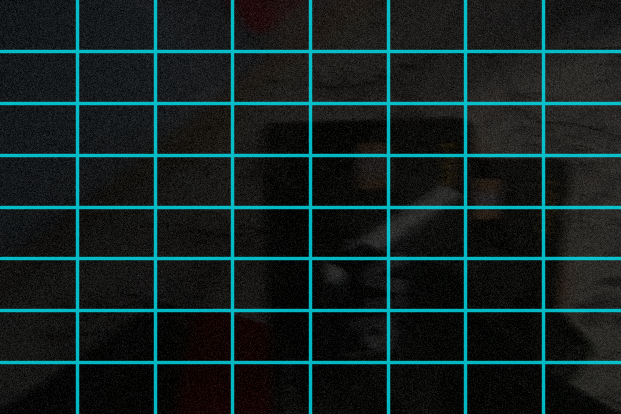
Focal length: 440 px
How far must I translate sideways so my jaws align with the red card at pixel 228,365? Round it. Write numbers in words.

Two centimetres to the left

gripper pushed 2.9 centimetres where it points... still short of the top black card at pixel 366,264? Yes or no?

No

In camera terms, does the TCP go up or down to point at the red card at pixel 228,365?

Down

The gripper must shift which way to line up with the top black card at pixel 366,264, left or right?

Right

